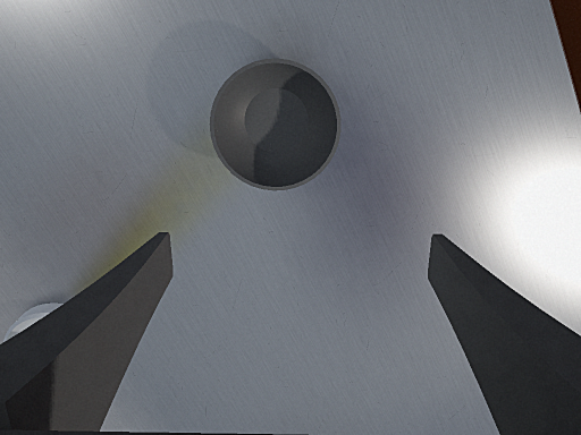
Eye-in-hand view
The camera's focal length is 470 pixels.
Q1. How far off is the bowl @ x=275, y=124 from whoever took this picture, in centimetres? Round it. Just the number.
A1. 38

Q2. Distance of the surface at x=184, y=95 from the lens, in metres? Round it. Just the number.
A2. 0.38

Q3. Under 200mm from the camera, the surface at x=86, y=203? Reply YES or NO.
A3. NO

